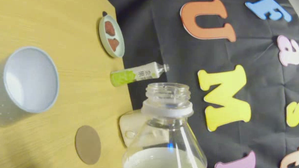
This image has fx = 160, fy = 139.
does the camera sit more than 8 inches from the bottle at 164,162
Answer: no
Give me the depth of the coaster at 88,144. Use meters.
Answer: 0.360 meters.
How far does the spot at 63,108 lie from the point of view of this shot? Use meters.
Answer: 0.324 meters.
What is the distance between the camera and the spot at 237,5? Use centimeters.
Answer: Its depth is about 77.5 centimeters.
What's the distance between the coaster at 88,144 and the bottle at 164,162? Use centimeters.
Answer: It comes to 34.5 centimeters.
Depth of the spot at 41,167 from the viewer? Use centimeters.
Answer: The depth is 18.8 centimeters.
